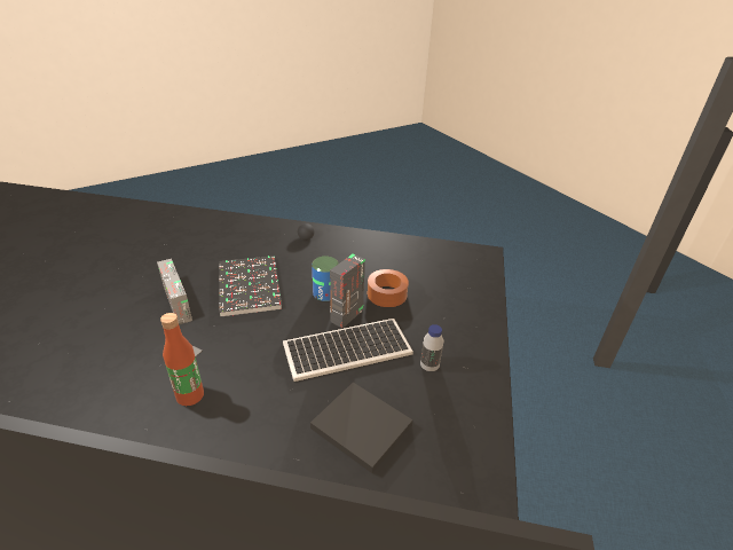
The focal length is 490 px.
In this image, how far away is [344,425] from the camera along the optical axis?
39.92 inches

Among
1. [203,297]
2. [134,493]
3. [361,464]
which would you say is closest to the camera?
[134,493]

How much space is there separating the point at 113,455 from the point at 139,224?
119.8cm

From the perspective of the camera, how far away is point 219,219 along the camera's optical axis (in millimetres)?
1718

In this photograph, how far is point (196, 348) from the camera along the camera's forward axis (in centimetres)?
120.4

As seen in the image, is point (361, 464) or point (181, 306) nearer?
point (361, 464)

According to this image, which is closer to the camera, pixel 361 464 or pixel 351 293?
pixel 361 464

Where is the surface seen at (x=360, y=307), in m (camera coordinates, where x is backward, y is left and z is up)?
(-1.324, 0.017, -0.089)

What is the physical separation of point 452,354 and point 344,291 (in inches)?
12.44

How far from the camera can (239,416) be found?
3.445ft

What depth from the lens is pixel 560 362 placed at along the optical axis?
7.932 feet

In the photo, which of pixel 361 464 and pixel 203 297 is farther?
pixel 203 297

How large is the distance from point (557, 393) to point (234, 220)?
163.6cm

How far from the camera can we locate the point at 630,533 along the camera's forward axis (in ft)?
5.734

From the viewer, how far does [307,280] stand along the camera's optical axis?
145.0 cm

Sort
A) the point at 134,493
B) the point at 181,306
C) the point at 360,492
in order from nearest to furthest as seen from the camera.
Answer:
1. the point at 360,492
2. the point at 134,493
3. the point at 181,306

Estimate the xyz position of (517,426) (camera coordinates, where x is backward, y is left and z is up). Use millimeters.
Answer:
(-2101, -651, -656)

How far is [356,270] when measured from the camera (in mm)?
1230

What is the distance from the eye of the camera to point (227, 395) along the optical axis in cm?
109.4

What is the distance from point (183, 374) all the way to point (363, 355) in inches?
16.21

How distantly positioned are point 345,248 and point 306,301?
29.9cm

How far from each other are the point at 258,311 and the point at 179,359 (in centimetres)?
35.6

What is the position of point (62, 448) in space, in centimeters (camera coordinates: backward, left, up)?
(-66.1, 41.4, -23.6)
